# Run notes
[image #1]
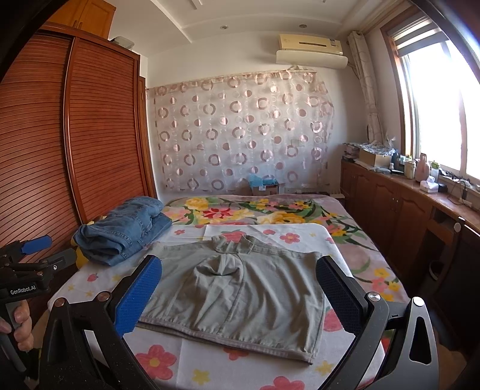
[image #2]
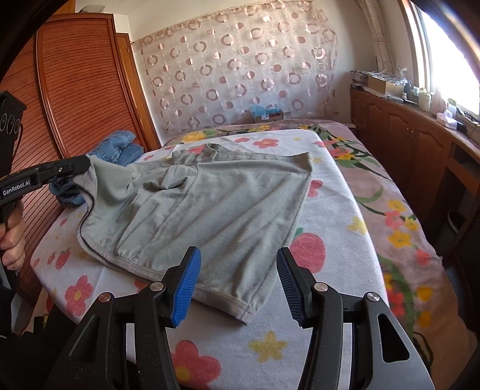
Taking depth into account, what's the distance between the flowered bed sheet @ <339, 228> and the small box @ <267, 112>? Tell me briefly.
Roughly 6.5 ft in a straight line.
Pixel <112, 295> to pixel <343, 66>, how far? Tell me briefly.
Straight line: 8.1 ft.
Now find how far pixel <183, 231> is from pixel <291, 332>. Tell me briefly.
Straight line: 0.5 ft.
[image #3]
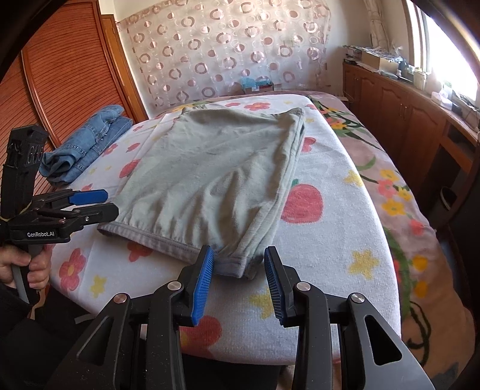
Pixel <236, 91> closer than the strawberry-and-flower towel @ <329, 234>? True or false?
false
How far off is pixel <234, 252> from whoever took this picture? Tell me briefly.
About 0.4 ft from the camera.
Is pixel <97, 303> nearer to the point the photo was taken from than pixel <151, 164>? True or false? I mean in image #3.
true
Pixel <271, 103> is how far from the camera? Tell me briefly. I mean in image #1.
It's about 6.4 ft away.
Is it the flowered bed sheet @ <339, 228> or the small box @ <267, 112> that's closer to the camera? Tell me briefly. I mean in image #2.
the flowered bed sheet
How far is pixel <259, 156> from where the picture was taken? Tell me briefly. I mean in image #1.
Its depth is about 7.2 ft.
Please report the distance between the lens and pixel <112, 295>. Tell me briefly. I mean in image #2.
It's 0.2 ft away.
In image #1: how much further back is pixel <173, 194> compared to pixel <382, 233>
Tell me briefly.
The gap is 4.0 ft.
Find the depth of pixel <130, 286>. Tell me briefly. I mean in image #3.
Maybe 0.4 ft.
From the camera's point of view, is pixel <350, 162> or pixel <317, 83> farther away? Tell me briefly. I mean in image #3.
Pixel <317, 83>, I'd say.
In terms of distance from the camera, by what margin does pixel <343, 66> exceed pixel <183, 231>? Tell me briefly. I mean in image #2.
Looks like 3.9 ft.
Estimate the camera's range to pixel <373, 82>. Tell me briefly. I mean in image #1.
It's roughly 4.4 ft from the lens.
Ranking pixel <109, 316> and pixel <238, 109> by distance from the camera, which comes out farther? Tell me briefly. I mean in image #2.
It's pixel <238, 109>.
